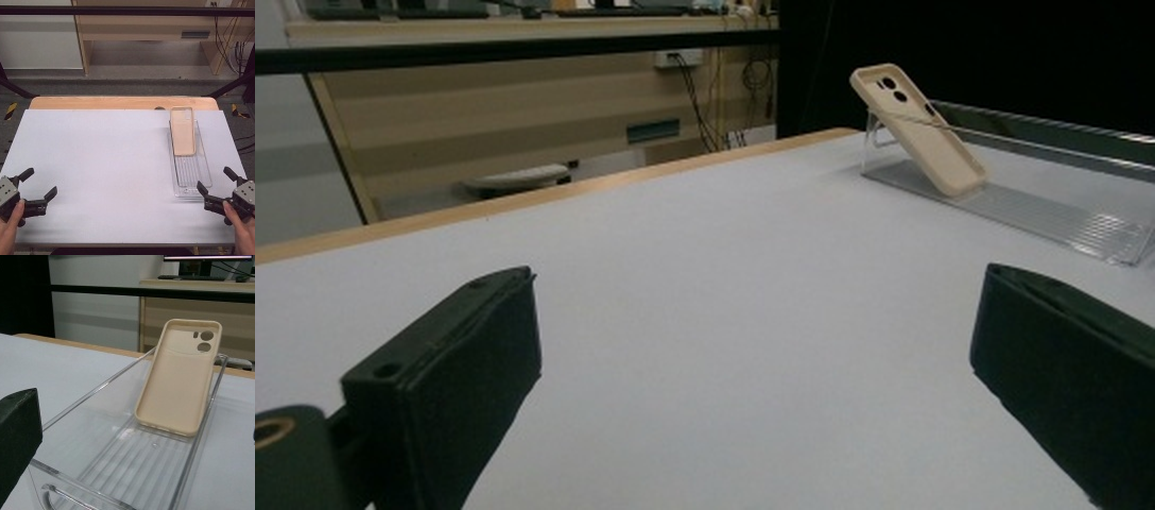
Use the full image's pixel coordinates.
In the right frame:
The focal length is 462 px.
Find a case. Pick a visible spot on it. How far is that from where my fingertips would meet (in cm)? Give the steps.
Where the fingertips would meet: at (745, 285), depth ≈ 11.4 cm
Case: at (918, 128), depth ≈ 48.0 cm
Forward = object depth - fingertip depth = 48.0 - 11.4 = 36.6 cm
Right of the fingertips ≈ 21.3 cm
Down from the fingertips ≈ -14.0 cm
Distance = sqrt(forward^2 + right^2 + down^2) = sqrt(36.6^2 + 21.3^2 + (-14.0)^2) = 44.6 cm
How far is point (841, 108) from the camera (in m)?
1.50
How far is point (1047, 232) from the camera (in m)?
0.38
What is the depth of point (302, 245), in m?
0.41
